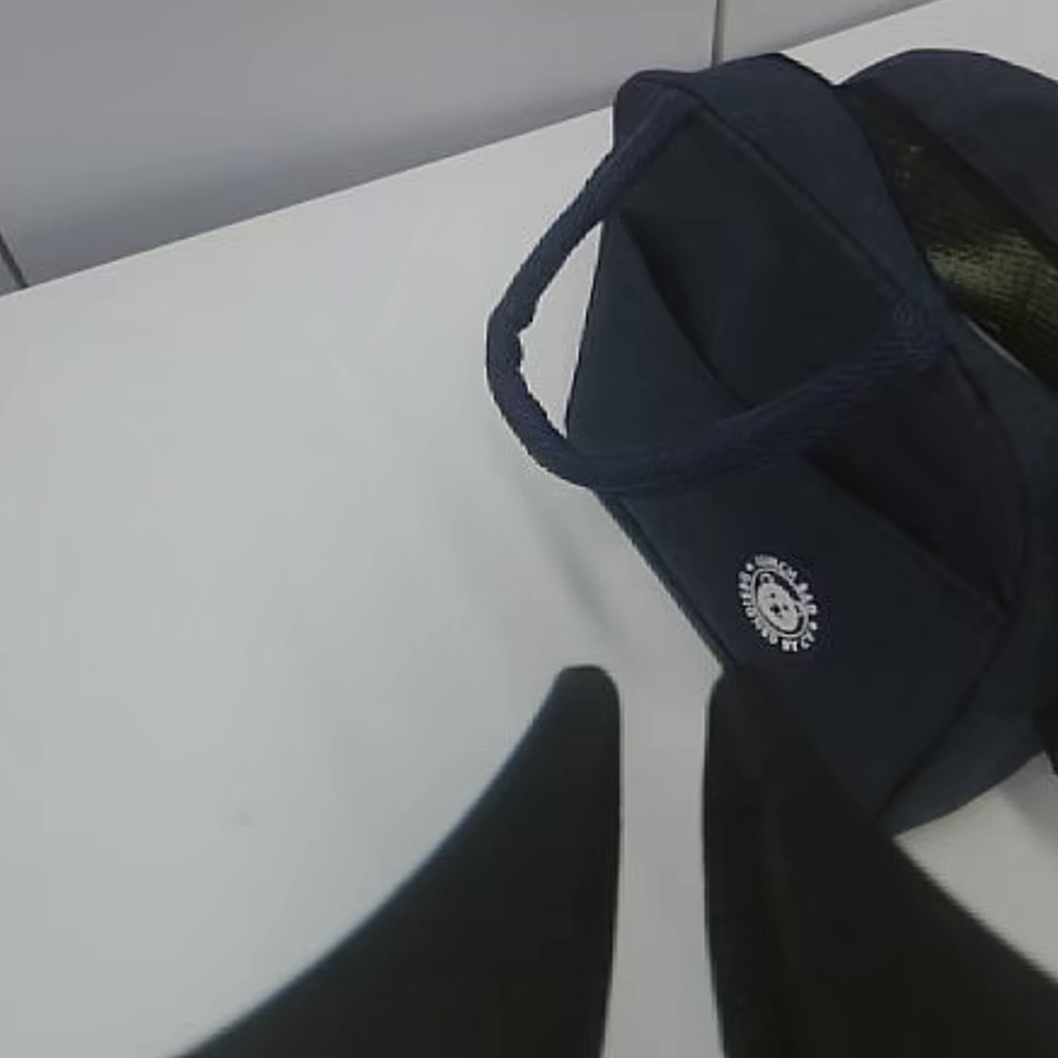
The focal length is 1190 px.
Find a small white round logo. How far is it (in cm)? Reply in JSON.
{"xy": [775, 599], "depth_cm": 36.5}
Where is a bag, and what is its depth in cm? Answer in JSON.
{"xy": [877, 422], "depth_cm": 30.0}
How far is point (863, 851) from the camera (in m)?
0.083
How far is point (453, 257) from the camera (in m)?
0.597
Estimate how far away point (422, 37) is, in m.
0.618
